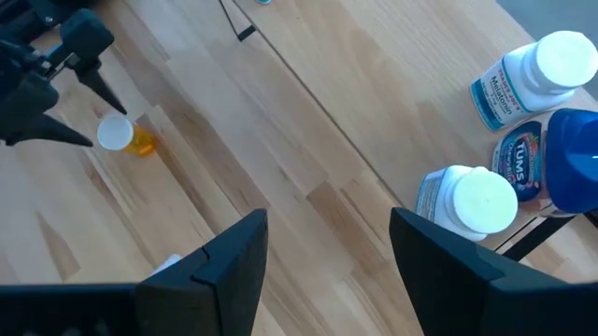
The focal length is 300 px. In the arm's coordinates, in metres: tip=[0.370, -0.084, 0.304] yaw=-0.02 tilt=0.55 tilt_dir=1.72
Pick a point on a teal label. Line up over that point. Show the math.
Teal label: at (518, 155)
Where the gripper would land: (335, 222)
Gap right in the picture ≈ 0.140 m
Gap up in the picture ≈ 0.049 m
Picture right, in the arm's axes = (cos(yaw), sin(yaw)) = (cos(-0.02), sin(-0.02)) = (1.000, -0.020)
Picture up, in the arm's axes = (-sin(yaw), cos(yaw)) = (0.020, 1.000)
Move = gap right × picture right + gap up × picture up = 0.140 × (1.000, -0.020) + 0.049 × (0.020, 1.000) = (0.141, 0.046) m
Target = tip + move = (0.370, -0.084) + (0.141, 0.046) = (0.511, -0.038) m
Distance to move = √(0.141² + 0.046²) = 0.148 m
Lined up before moving (within 0.02 m)? 0.148 ≥ 0.02, so no
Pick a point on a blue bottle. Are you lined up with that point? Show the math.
Blue bottle: at (545, 160)
Where the gripper would land: (335, 222)
Gap right in the picture ≈ 0.139 m
Gap up in the picture ≈ 0.040 m
Picture right, in the arm's axes = (cos(yaw), sin(yaw)) = (cos(-0.02), sin(-0.02)) = (1.000, -0.020)
Picture up, in the arm's axes = (-sin(yaw), cos(yaw)) = (0.020, 1.000)
Move = gap right × picture right + gap up × picture up = 0.139 × (1.000, -0.020) + 0.040 × (0.020, 1.000) = (0.140, 0.037) m
Target = tip + move = (0.370, -0.084) + (0.140, 0.037) = (0.510, -0.047) m
Distance to move = √(0.140² + 0.037²) = 0.145 m
Lined up (within 0.02 m)? 0.145 ≥ 0.02, so no
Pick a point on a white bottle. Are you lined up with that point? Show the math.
White bottle: at (533, 79)
Where the gripper would land: (335, 222)
Gap right in the picture ≈ 0.136 m
Gap up in the picture ≈ 0.095 m
Picture right, in the arm's axes = (cos(yaw), sin(yaw)) = (cos(-0.02), sin(-0.02)) = (1.000, -0.020)
Picture up, in the arm's axes = (-sin(yaw), cos(yaw)) = (0.020, 1.000)
Move = gap right × picture right + gap up × picture up = 0.136 × (1.000, -0.020) + 0.095 × (0.020, 1.000) = (0.138, 0.092) m
Target = tip + move = (0.370, -0.084) + (0.138, 0.092) = (0.508, 0.008) m
Distance to move = √(0.138² + 0.092²) = 0.166 m
Lined up (within 0.02 m)? 0.166 ≥ 0.02, so no
